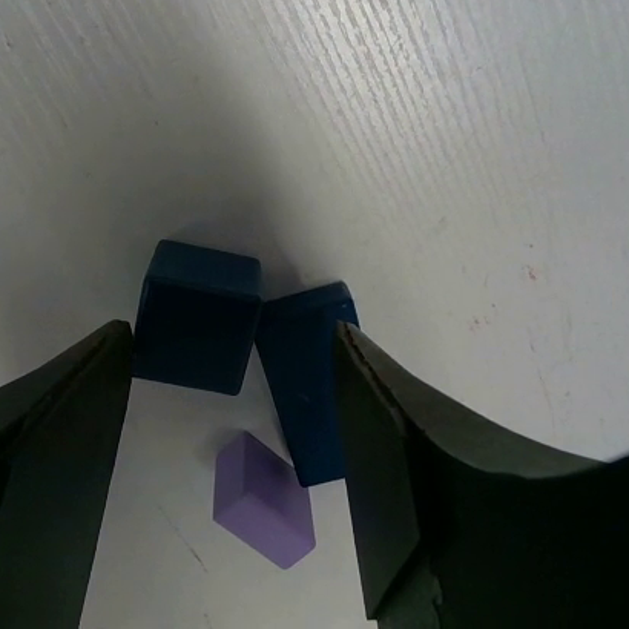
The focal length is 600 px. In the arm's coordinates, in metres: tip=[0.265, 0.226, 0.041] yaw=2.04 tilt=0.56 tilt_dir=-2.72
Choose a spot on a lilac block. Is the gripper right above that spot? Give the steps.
Lilac block: pixel (264, 499)
Spot straight below the gripper: (231, 332)
Gap right in the image ≈ 0.009 m
Gap up in the image ≈ -0.055 m
Image right, in the arm's axes = (cos(yaw), sin(yaw)) = (cos(2.04), sin(2.04)) = (-0.452, 0.892)
Image up, in the arm's axes = (-sin(yaw), cos(yaw)) = (-0.892, -0.452)
Move = gap right · image right + gap up · image up = 0.009 · (-0.452, 0.892) + (-0.055) · (-0.892, -0.452) = (0.045, 0.033) m
Goal = tip + move = (0.265, 0.226) + (0.045, 0.033) = (0.310, 0.259) m
Distance to move = √(0.045² + 0.033²) = 0.056 m
Lined up (within 0.02 m)? 0.056 ≥ 0.02, so no
